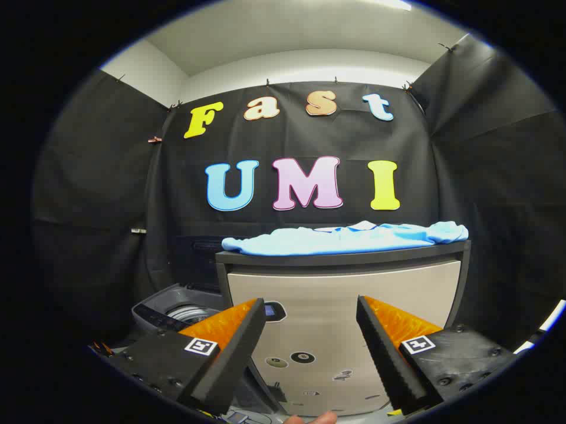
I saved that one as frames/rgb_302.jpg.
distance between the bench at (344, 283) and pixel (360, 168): 34.0 inches
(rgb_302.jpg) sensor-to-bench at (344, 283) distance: 9.2 inches
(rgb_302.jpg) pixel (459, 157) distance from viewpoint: 25.1 inches
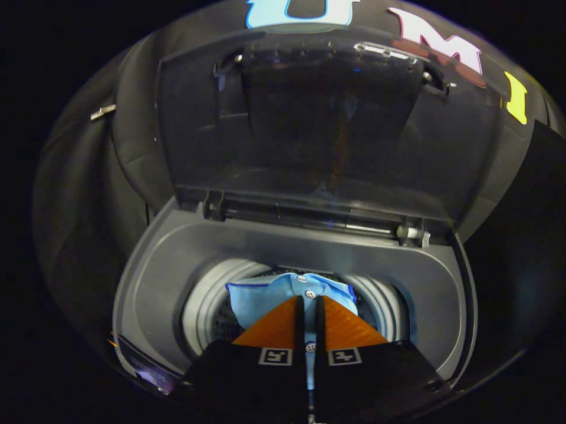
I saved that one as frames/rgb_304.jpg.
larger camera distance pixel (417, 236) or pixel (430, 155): Pixel (417, 236)
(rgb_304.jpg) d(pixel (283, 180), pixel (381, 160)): 3.7 inches
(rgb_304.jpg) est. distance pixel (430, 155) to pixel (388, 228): 4.0 inches
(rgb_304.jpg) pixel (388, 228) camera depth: 7.3 inches
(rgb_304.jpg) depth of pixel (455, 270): 5.3 inches
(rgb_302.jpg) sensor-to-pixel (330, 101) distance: 40.0 inches
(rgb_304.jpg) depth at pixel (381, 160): 5.8 inches
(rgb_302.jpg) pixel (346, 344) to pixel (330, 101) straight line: 52.6 inches
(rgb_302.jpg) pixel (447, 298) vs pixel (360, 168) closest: Pixel (447, 298)
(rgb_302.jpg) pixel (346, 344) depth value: 9.3 inches
